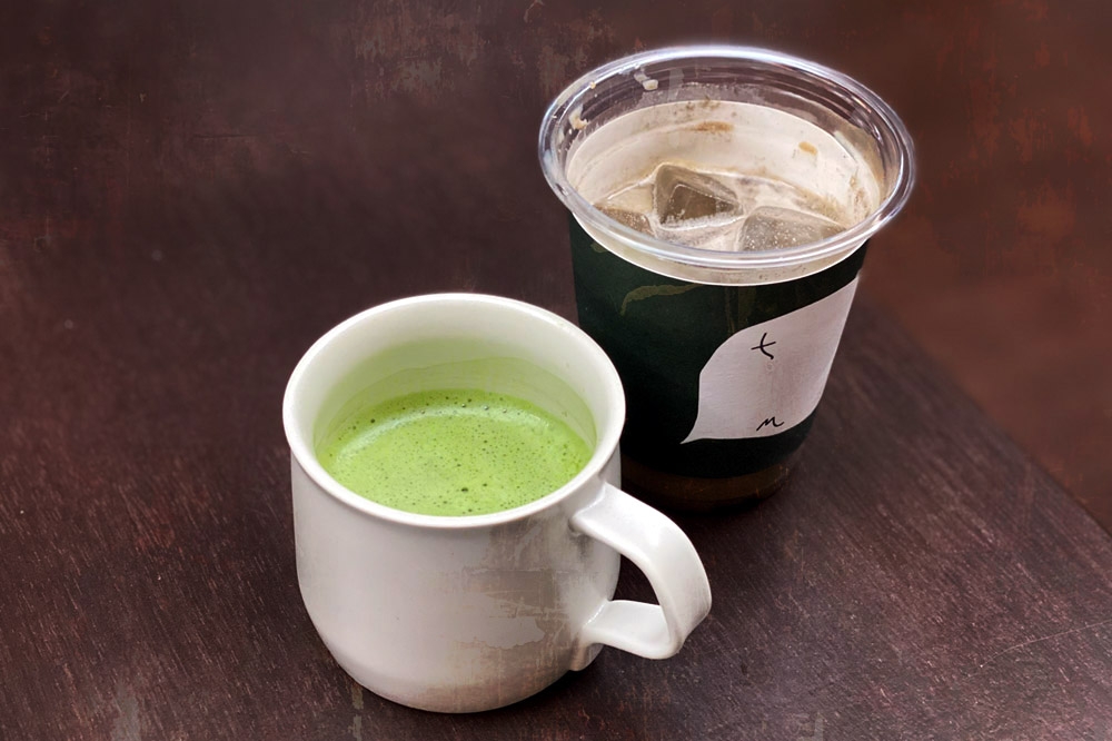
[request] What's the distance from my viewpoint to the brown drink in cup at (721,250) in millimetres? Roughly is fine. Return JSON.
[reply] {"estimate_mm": 519}
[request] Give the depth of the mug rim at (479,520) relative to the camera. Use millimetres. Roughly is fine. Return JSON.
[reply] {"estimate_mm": 458}
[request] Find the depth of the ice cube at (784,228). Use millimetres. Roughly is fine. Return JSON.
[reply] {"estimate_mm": 541}
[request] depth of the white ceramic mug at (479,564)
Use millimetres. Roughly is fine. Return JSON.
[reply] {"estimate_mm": 466}
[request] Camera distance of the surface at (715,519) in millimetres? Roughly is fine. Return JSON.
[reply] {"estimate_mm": 565}
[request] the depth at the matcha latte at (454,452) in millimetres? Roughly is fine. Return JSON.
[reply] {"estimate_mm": 518}
